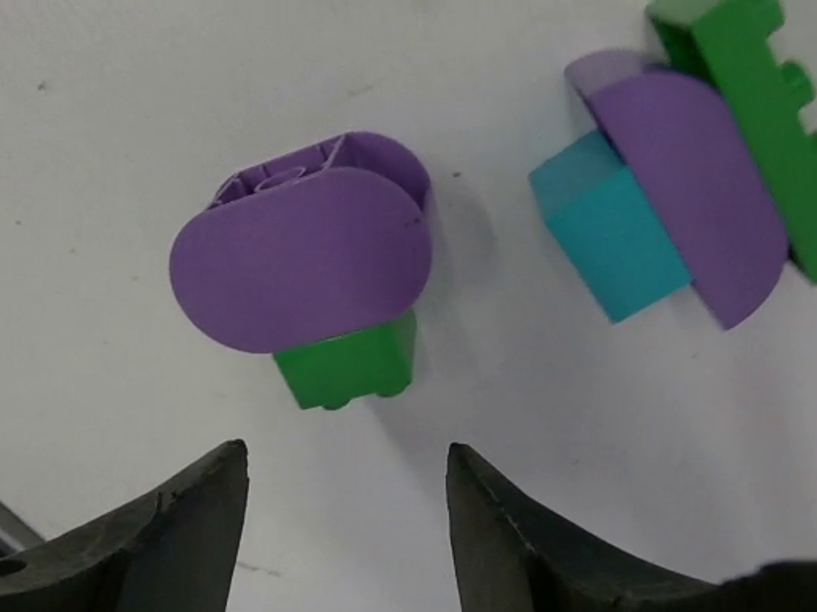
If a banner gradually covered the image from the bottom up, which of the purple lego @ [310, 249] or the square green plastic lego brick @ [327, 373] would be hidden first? the square green plastic lego brick
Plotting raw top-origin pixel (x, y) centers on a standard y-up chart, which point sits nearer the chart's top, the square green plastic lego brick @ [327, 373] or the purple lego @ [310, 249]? the square green plastic lego brick
